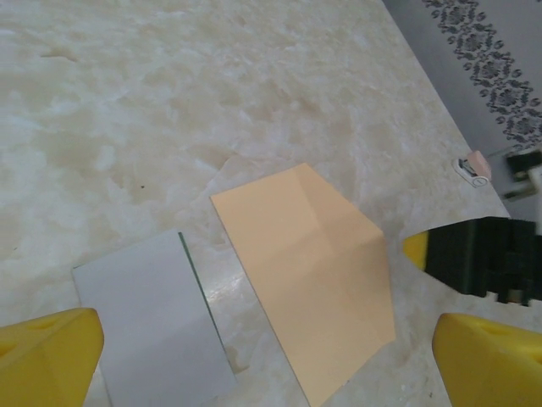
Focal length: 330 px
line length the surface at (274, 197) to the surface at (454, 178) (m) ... 0.361
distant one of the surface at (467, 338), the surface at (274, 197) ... surface at (274, 197)
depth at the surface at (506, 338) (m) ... 0.074
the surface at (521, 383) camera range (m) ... 0.065
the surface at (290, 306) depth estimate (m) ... 0.323
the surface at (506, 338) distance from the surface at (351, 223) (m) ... 0.329
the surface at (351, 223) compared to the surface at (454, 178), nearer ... surface at (351, 223)
